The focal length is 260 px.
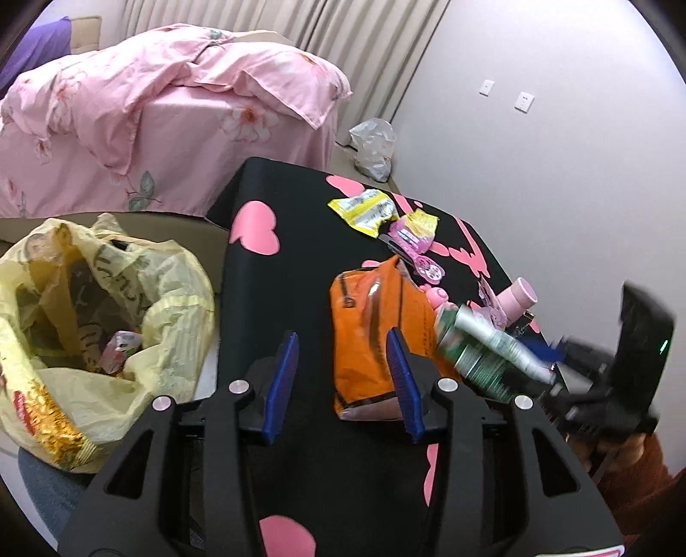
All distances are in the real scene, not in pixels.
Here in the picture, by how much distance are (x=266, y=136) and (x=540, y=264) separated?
0.865 meters

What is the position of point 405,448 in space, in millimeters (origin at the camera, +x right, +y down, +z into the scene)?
(50, 133, 163)

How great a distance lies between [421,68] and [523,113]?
131.2 cm

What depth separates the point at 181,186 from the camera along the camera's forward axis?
0.459 metres

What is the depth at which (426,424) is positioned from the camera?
0.211 feet

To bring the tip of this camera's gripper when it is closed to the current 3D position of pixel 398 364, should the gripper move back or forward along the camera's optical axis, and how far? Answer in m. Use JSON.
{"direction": "back", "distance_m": 0.035}

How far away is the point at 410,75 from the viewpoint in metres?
1.678

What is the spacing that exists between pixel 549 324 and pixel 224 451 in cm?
89.3

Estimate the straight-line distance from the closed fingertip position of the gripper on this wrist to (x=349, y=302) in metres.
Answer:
0.067

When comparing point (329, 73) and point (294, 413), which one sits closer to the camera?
point (294, 413)

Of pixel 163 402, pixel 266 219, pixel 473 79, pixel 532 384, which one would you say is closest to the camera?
pixel 163 402

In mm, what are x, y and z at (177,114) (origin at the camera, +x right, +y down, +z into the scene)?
(-299, -293, 351)

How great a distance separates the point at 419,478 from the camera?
0.146 metres

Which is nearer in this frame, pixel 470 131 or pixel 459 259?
pixel 459 259

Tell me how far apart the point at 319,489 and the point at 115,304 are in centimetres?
27.3

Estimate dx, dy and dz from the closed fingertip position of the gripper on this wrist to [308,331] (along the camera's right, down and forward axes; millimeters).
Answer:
(-25, 11, 74)

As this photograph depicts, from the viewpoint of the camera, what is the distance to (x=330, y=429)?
15.6cm

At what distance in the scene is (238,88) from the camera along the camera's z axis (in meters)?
0.362

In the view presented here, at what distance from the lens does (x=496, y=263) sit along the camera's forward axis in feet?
1.665

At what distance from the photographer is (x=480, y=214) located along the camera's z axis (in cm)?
99.3

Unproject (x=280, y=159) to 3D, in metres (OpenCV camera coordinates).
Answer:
(-0.113, -0.217, 0.459)

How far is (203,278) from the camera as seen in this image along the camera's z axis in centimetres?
22.3

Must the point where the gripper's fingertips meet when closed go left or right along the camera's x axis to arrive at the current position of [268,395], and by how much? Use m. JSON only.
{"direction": "left", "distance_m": 0.022}

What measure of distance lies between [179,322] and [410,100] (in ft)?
7.168

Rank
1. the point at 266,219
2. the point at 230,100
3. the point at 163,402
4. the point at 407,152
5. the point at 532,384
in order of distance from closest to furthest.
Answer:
1. the point at 163,402
2. the point at 532,384
3. the point at 266,219
4. the point at 230,100
5. the point at 407,152

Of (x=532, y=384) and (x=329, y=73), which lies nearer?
(x=532, y=384)

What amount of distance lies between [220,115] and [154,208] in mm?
268
